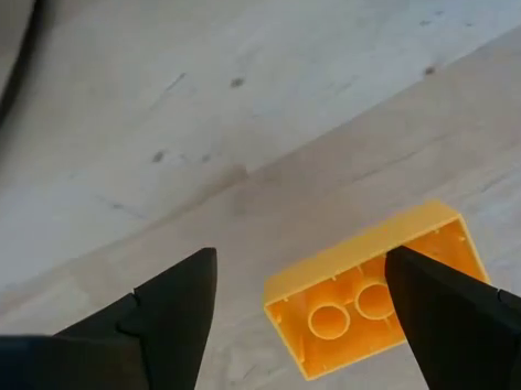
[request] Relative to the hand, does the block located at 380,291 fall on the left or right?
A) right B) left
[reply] A
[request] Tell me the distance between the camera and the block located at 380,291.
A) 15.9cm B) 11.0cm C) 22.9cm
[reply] B
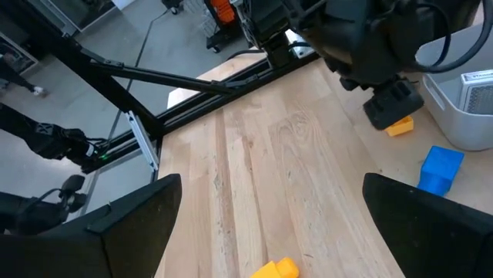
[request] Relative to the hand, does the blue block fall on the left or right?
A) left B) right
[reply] B
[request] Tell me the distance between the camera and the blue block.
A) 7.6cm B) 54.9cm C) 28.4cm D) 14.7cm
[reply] C
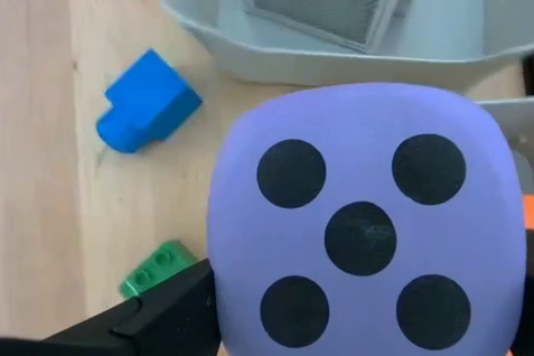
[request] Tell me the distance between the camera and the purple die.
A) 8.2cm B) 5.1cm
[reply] A
